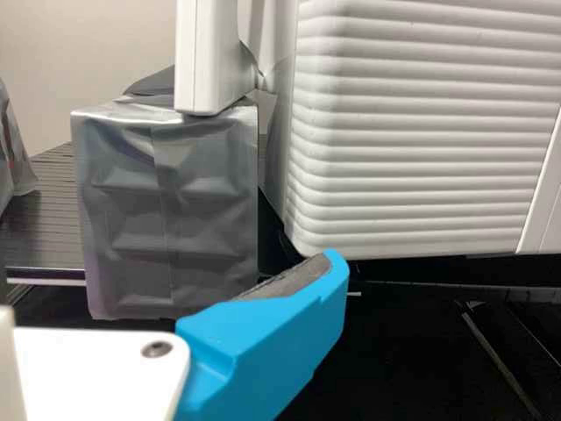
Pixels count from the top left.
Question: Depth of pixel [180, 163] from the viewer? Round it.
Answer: About 8in.

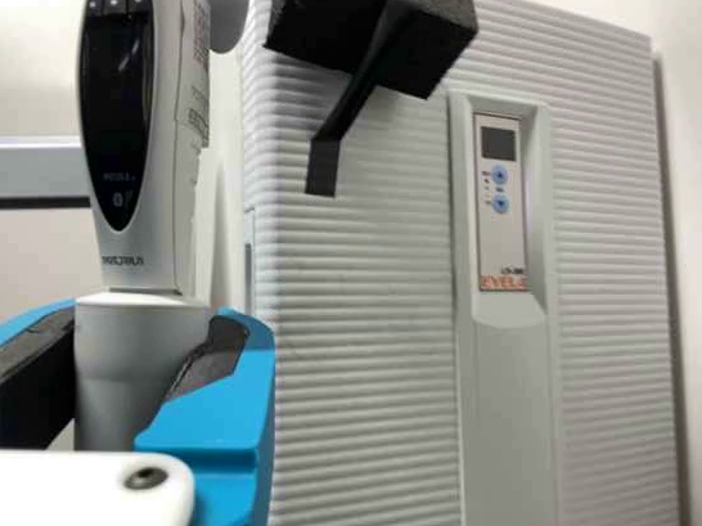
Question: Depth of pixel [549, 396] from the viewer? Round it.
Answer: About 15in.

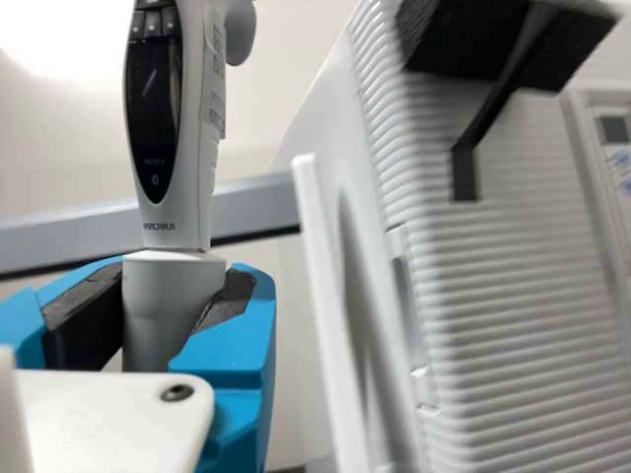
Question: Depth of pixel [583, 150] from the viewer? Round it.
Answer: About 11in.

